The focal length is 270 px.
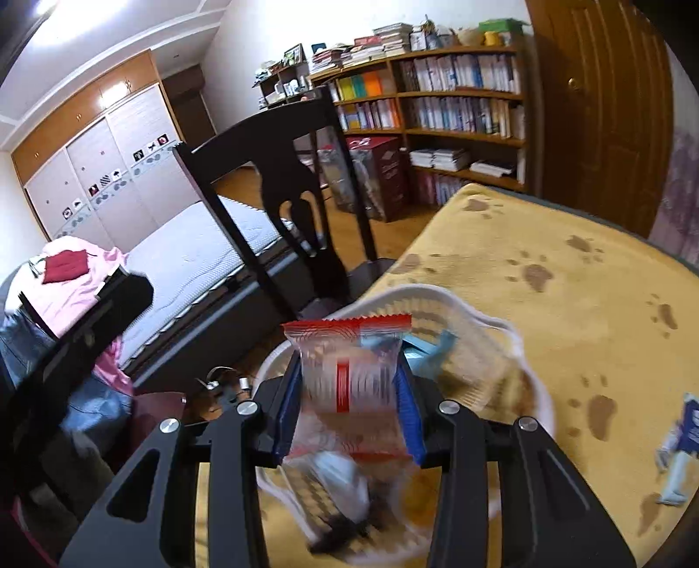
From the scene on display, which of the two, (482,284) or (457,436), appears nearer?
(457,436)

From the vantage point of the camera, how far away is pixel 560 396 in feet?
0.532

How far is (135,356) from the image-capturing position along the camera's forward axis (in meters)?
0.865

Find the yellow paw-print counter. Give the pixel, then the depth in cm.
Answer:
(568, 306), 21.1 cm

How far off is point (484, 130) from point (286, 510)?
5.378 feet

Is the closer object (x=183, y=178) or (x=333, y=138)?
(x=333, y=138)

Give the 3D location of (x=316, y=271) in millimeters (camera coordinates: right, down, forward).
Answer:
(-84, -45, 722)

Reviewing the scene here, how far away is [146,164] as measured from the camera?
2507 millimetres

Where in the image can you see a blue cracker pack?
[684, 445]

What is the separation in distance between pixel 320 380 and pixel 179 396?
0.726 m

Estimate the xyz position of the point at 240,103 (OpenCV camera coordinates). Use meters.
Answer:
(-1.592, -2.748, 3.091)

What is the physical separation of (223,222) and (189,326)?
729 millimetres

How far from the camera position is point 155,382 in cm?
89.7

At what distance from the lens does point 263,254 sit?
1.162 m

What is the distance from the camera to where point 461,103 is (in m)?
1.132

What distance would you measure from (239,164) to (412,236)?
127.4 cm

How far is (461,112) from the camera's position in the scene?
3.857 feet

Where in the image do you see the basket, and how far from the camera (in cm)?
[437, 301], 19.2 cm

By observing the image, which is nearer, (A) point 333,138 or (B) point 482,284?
(B) point 482,284

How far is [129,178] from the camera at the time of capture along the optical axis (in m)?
2.415
